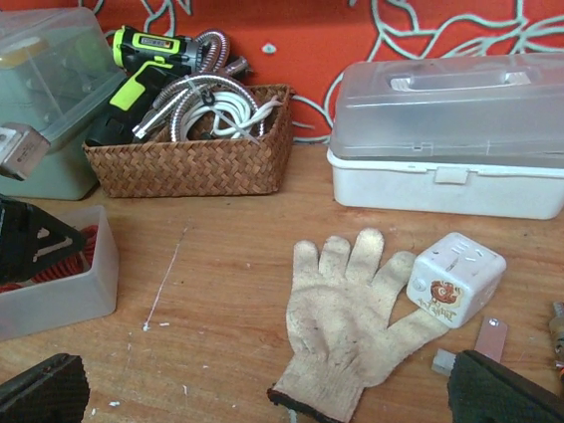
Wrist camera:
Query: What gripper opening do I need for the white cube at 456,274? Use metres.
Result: 0.075 metres
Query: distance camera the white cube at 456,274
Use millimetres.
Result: 318 millimetres
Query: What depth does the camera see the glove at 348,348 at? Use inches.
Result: 13.1 inches
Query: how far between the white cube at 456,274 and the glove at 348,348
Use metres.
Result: 0.110 metres
